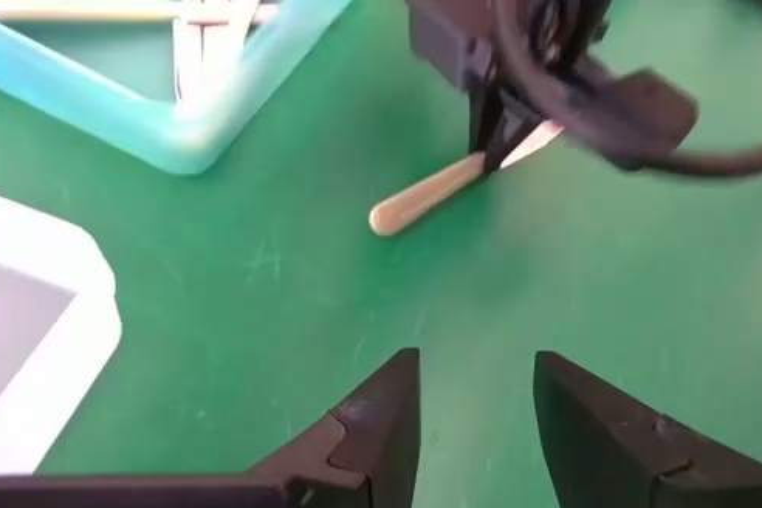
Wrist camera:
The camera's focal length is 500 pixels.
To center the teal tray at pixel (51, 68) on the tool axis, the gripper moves 0.184 m to the left and 0.070 m up.
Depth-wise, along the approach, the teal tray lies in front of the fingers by 0.148 m.
